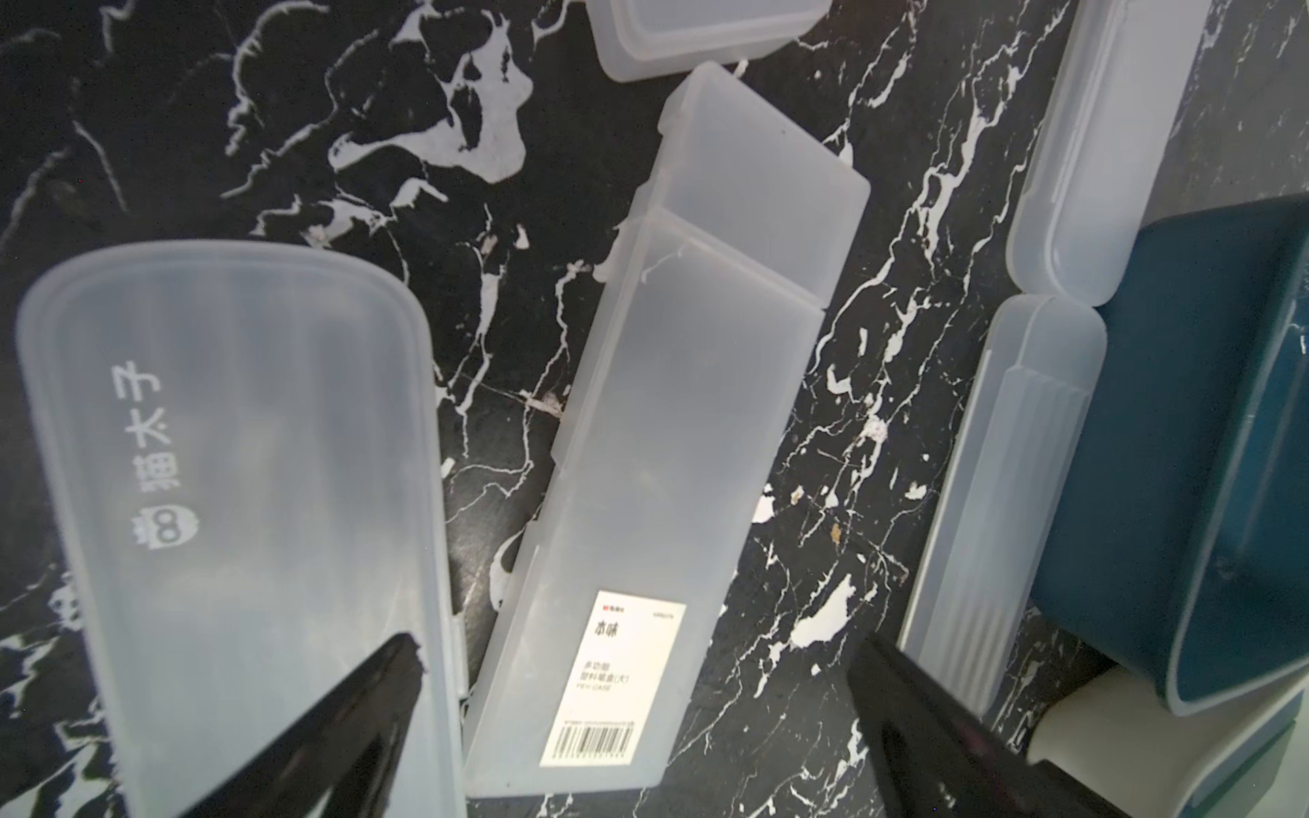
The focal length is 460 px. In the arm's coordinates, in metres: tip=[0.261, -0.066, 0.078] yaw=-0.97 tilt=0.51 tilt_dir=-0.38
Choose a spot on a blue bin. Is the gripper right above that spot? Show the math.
Blue bin: pixel (1175, 564)
Going straight down, the gripper lands at: (579, 556)
Offset right in the image ≈ 0.262 m
Offset up in the image ≈ -0.042 m
Image right, in the arm's axes = (cos(yaw), sin(yaw)) = (cos(-0.97), sin(-0.97)) = (0.565, -0.825)
Image up, in the arm's axes = (-sin(yaw), cos(yaw)) = (0.825, 0.565)
Move = offset right × image right + offset up × image up = 0.262 × (0.565, -0.825) + (-0.042) × (0.825, 0.565) = (0.113, -0.240) m
Target = tip + move = (0.261, -0.066) + (0.113, -0.240) = (0.374, -0.306) m
Length of the move = √(0.113² + (-0.240)²) = 0.265 m
Lined up (within 0.02 m)? 0.265 ≥ 0.02, so no
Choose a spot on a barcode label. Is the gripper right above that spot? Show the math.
Barcode label: pixel (588, 739)
Going straight down, the gripper lands at: (579, 556)
Offset right in the image ≈ 0.001 m
Offset up in the image ≈ -0.059 m
Image right, in the arm's axes = (cos(yaw), sin(yaw)) = (cos(-0.97), sin(-0.97)) = (0.565, -0.825)
Image up, in the arm's axes = (-sin(yaw), cos(yaw)) = (0.825, 0.565)
Move = offset right × image right + offset up × image up = 0.001 × (0.565, -0.825) + (-0.059) × (0.825, 0.565) = (-0.048, -0.034) m
Target = tip + move = (0.261, -0.066) + (-0.048, -0.034) = (0.213, -0.100) m
Length of the move = √((-0.048)² + (-0.034)²) = 0.059 m
Lined up (within 0.02 m)? 0.059 ≥ 0.02, so no
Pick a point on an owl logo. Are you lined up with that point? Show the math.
Owl logo: pixel (166, 526)
Going straight down, the gripper lands at: (579, 556)
Offset right in the image ≈ -0.092 m
Offset up in the image ≈ 0.022 m
Image right, in the arm's axes = (cos(yaw), sin(yaw)) = (cos(-0.97), sin(-0.97)) = (0.565, -0.825)
Image up, in the arm's axes = (-sin(yaw), cos(yaw)) = (0.825, 0.565)
Move = offset right × image right + offset up × image up = -0.092 × (0.565, -0.825) + 0.022 × (0.825, 0.565) = (-0.034, 0.088) m
Target = tip + move = (0.261, -0.066) + (-0.034, 0.088) = (0.227, 0.022) m
Length of the move = √((-0.034)² + 0.088²) = 0.094 m
Lined up (within 0.02 m)? 0.094 ≥ 0.02, so no
